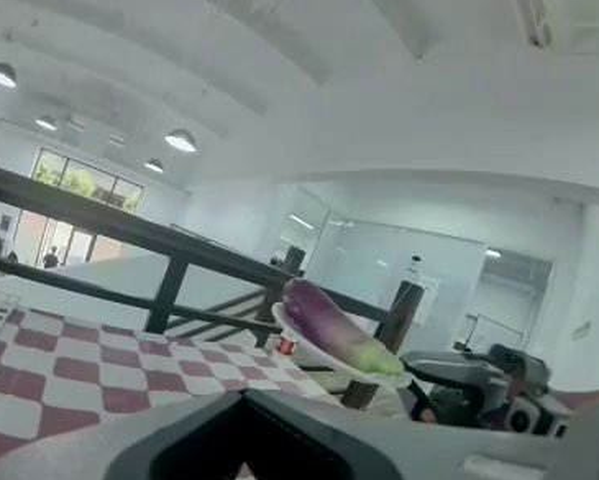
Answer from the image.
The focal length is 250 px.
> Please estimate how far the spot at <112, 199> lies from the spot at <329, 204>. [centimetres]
509.7 cm
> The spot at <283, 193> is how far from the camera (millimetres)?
4117 mm
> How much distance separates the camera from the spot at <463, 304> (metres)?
3.385 m
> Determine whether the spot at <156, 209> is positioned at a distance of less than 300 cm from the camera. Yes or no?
No
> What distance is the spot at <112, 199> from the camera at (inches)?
196.8 in
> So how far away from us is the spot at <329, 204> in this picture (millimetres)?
5106 mm
